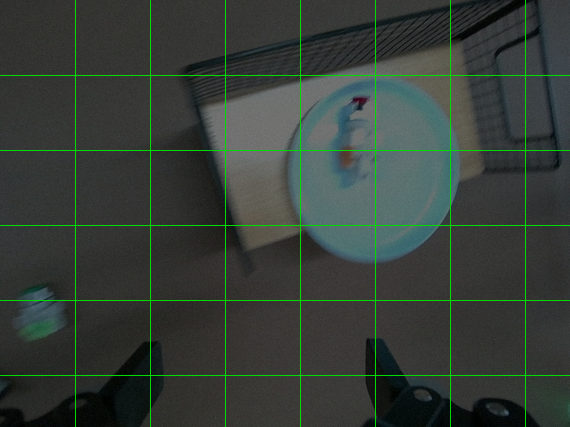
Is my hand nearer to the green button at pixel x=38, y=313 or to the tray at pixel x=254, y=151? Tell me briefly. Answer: Nearer: the tray
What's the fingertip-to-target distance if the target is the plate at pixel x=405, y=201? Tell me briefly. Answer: approx 27.1 cm
